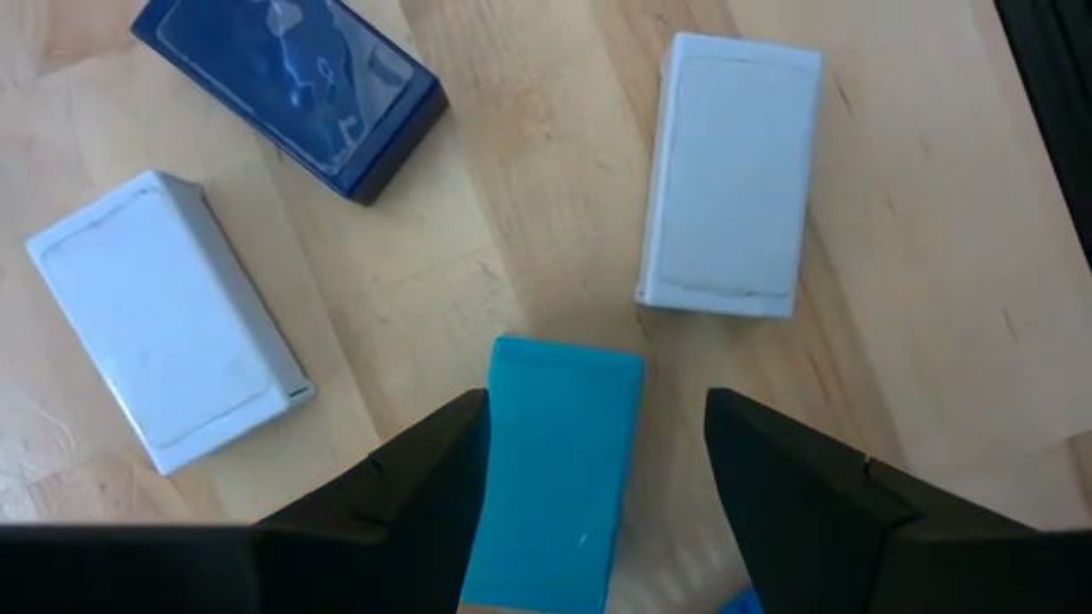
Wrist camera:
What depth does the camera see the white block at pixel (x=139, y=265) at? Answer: About 12.3 cm.
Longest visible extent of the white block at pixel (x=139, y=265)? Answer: Roughly 6.1 cm at its longest.
